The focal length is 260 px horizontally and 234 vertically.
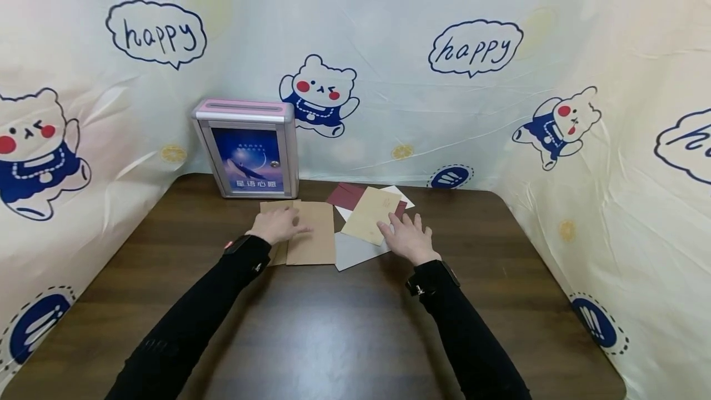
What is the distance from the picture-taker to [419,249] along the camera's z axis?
1.599 feet

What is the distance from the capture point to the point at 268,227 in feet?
1.655

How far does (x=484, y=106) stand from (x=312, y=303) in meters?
0.649

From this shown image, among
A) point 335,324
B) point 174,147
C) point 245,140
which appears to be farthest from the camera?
point 174,147

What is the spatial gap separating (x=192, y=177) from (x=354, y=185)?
1.605 feet

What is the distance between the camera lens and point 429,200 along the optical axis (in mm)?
847

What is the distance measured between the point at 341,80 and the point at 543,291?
0.721m

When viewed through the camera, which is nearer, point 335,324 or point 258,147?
point 335,324

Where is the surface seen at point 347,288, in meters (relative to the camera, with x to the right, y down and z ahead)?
(-0.022, 0.213, 0.559)

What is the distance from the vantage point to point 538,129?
698 millimetres

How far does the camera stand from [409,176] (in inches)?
32.79

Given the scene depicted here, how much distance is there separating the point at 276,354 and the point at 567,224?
0.670 m

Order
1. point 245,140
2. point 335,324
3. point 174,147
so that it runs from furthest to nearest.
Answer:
point 174,147 → point 245,140 → point 335,324

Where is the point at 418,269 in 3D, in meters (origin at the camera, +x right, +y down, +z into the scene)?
(0.107, 0.138, 0.456)

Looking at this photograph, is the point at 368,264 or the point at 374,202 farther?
the point at 374,202

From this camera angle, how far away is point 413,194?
0.859m

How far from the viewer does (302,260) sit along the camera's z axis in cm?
58.8

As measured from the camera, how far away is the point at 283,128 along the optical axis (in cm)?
57.1

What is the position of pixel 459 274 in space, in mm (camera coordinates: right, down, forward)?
(245, 203, 627)

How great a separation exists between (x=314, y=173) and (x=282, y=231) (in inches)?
12.76

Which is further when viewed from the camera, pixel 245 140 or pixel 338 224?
pixel 338 224

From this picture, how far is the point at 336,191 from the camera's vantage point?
31.42 inches

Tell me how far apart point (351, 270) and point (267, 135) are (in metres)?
0.393
